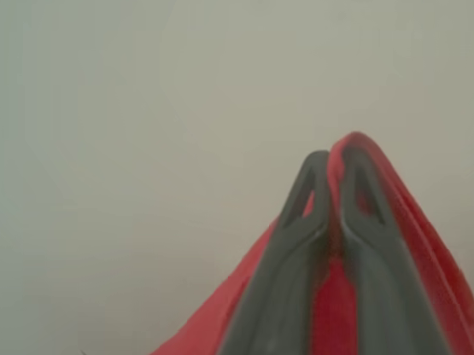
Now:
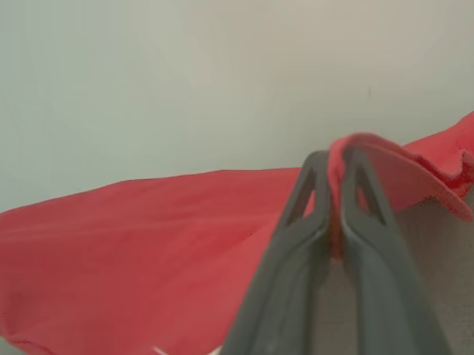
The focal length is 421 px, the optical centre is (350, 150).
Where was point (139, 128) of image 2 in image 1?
out of view
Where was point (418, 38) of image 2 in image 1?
out of view
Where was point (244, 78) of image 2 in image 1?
out of view
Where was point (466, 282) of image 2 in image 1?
out of view
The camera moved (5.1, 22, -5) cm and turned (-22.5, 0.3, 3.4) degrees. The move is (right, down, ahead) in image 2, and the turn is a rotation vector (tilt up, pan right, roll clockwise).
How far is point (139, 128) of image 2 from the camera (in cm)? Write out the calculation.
Match in image 1: out of view, so can't triangulate
Depth by eye ≈ 58.5 cm
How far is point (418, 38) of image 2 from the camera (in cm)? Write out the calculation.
Match in image 1: out of view, so can't triangulate
Depth by eye ≈ 43.5 cm
